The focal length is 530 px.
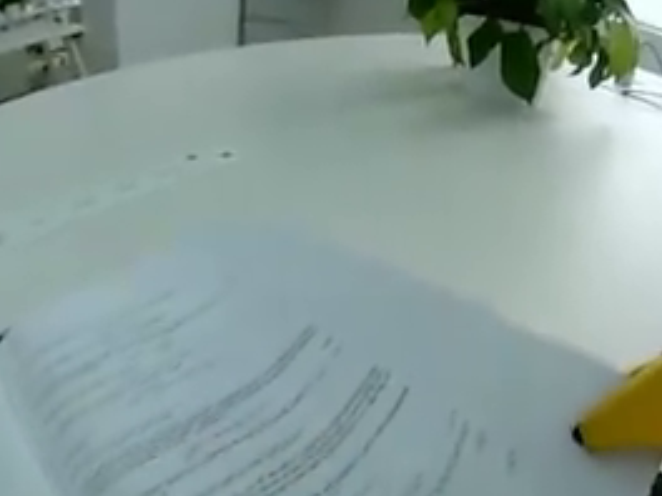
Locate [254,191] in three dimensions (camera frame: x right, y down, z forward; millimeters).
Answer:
(-63, -47, 431)

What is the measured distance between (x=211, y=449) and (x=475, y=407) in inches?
4.58

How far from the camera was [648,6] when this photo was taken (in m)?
1.819

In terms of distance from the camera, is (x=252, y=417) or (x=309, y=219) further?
(x=309, y=219)

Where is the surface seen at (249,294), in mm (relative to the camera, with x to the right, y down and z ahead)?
(-47, 25, 299)

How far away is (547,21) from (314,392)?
0.568 meters

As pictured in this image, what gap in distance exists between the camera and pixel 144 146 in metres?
0.534

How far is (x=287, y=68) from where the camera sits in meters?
0.876

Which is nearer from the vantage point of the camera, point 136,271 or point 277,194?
point 136,271

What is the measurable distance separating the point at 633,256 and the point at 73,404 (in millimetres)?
393

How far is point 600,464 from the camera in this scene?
0.188m

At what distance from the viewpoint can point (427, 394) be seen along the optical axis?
229mm

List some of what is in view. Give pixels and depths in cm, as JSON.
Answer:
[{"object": "printed page", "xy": [339, 462], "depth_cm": 19.7}]

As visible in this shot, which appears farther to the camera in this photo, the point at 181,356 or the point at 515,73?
the point at 515,73

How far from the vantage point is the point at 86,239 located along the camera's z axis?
368 mm

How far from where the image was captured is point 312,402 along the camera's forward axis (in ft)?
0.741

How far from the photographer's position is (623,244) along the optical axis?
0.385 m

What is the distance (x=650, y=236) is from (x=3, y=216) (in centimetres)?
56.9
